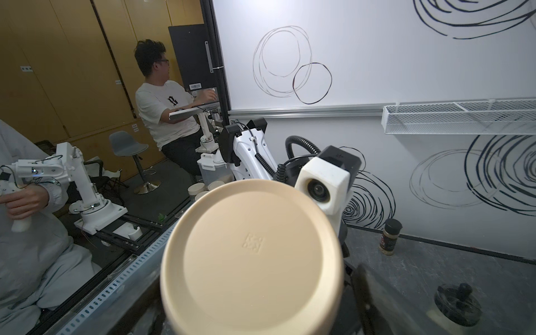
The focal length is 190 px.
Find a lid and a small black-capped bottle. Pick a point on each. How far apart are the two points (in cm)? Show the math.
Lid: pixel (252, 272), depth ≈ 7.2 cm
Small black-capped bottle: pixel (393, 226), depth ≈ 53.6 cm
Difference in the image plane ≈ 39.9 cm
Depth difference = 53.6 − 7.2 = 46.4 cm
Distance = √(difference in the image plane² + depth difference²) = √(39.9² + 46.4²) = 61.2 cm
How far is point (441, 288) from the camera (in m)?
0.38
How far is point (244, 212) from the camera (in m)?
0.09
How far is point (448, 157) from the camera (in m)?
0.54
